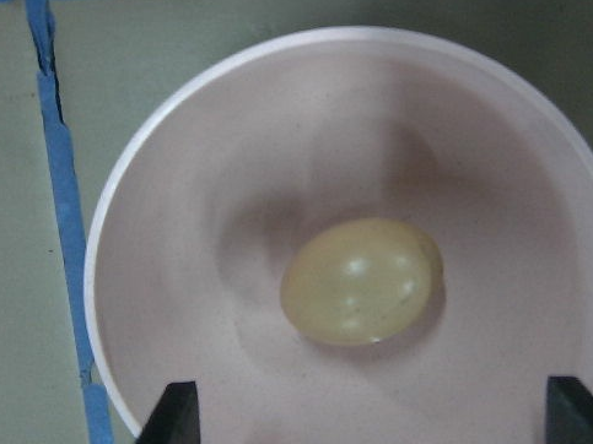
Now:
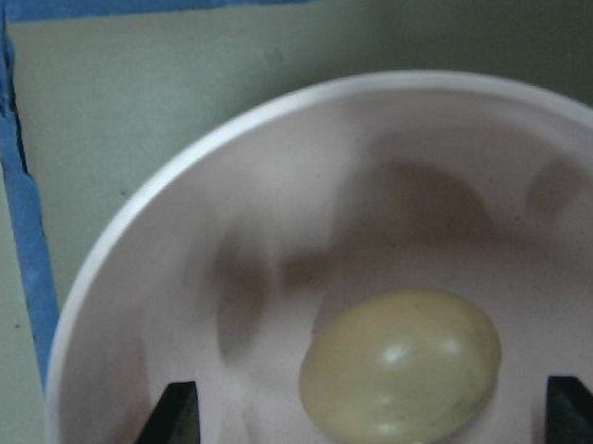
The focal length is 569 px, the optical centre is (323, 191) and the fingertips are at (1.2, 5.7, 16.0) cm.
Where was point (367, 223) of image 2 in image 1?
[340, 168]
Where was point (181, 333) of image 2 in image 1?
[186, 249]
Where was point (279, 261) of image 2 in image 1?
[267, 197]
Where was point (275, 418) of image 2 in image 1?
[262, 328]
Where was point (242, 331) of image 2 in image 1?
[236, 255]
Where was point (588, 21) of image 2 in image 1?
[520, 4]
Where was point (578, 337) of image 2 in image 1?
[506, 261]
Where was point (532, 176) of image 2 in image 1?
[467, 126]
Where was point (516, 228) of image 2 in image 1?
[458, 172]
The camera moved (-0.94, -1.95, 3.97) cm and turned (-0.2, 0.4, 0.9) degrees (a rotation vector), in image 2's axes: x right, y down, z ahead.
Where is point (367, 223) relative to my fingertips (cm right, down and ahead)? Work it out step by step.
In image 1: (340, 168)
Lens distortion: small
Corrected for the turn = (340, 168) rotated by (0.2, -0.4, -0.9) degrees = (336, 166)
Shift in y = 166 - 223 = -57 px
Pixels from centre = 166 - 191 = -25 px
Depth = (focal length * move down - pixels from centre * move ahead) / shift = (569 * (-1.95) - (-25) * 3.97) / (-57) = (-1109.55 - (-99.25)) / (-57) = -1010.3 / (-57) = 17.7 cm
Right of the camera = (x - centre x) * depth / focal length = (367 - 323) * 17.7 / 569 = 1.4 cm
Down from the camera = (y - centre y) * depth / focal length = (223 - 191) * 17.7 / 569 = 1.0 cm
Offset = (right, down, depth) - fingertips = (1.4, 1.0, 17.7) - (1.2, 5.7, 16.0) = (0.2, -4.7, 1.7) cm
If I closed now, would that point be between the fingertips? no
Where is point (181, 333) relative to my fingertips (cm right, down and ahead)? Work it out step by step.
In image 1: (186, 249)
Lens distortion: small
Corrected for the turn = (186, 249) rotated by (0.2, -0.4, -0.9) degrees = (183, 249)
Shift in y = 249 - 333 = -84 px
Pixels from centre = 249 - 191 = 58 px
Depth = (focal length * move down - pixels from centre * move ahead) / shift = (569 * (-1.95) - 58 * 3.97) / (-84) = (-1109.55 - 230.26) / (-84) = -1339.81 / (-84) = 16.0 cm
Right of the camera = (x - centre x) * depth / focal length = (181 - 323) * 16.0 / 569 = -4.0 cm
Down from the camera = (y - centre y) * depth / focal length = (333 - 191) * 16.0 / 569 = 4.0 cm
Offset = (right, down, depth) - fingertips = (-4.0, 4.0, 16.0) - (1.2, 5.7, 16.0) = (-5.2, -1.7, 0.0) cm
If I closed now, would that point be between the fingertips? no
